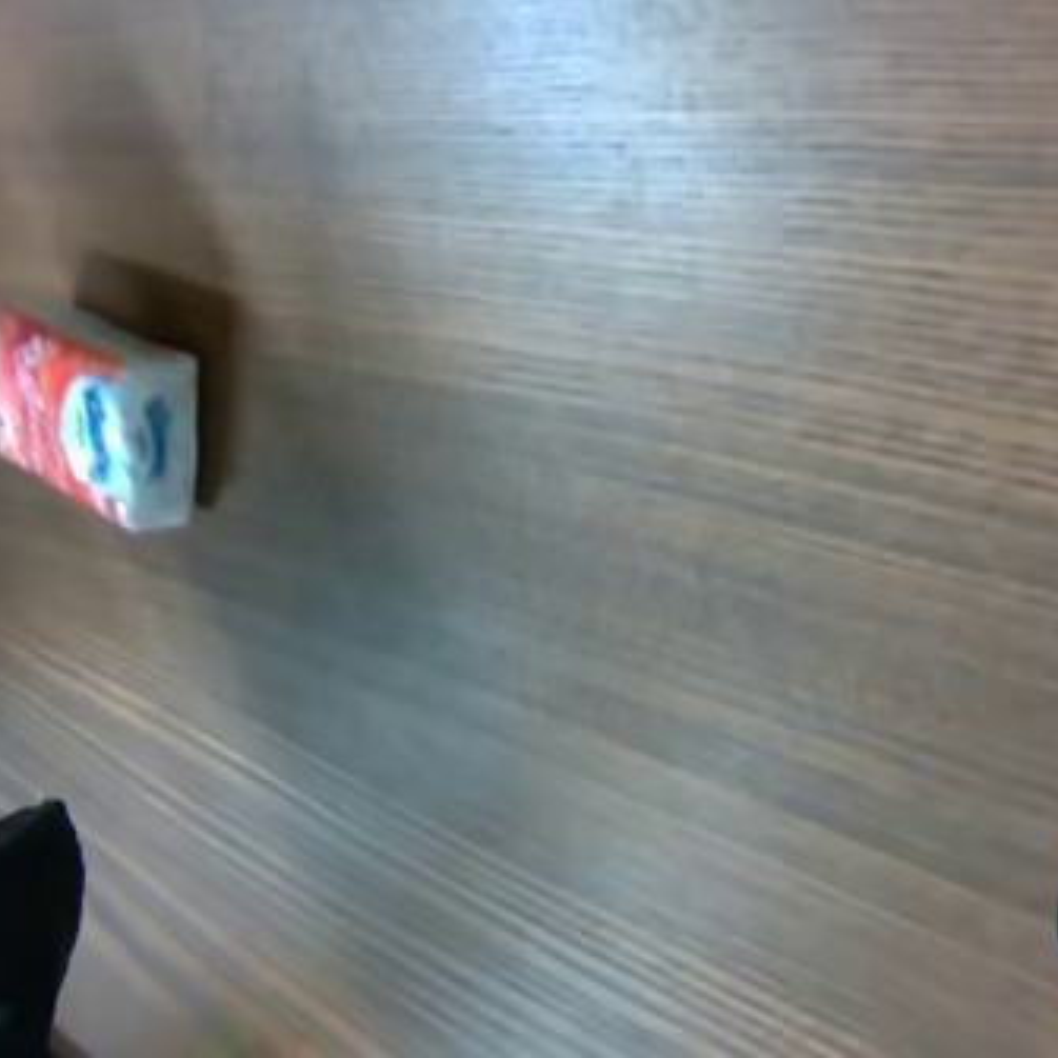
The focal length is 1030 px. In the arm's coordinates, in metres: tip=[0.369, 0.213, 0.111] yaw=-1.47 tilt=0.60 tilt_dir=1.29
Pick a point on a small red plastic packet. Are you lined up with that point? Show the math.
Small red plastic packet: at (93, 393)
Going straight down, the gripper lands at: (916, 558)
Error right in the picture ≈ -0.227 m
Error up in the picture ≈ 0.018 m
Picture right, in the arm's axes = (cos(yaw), sin(yaw)) = (cos(-1.47), sin(-1.47)) = (0.101, -0.995)
Picture up, in the arm's axes = (-sin(yaw), cos(yaw)) = (0.995, 0.101)
Move = error right × picture right + error up × picture up = -0.227 × (0.101, -0.995) + 0.018 × (0.995, 0.101) = (-0.005, 0.228) m
Goal = tip + move = (0.369, 0.213) + (-0.005, 0.228) = (0.364, 0.441) m
Length of the move = √((-0.005)² + 0.228²) = 0.228 m
Lined up (within 0.02 m)? 0.228 ≥ 0.02, so no
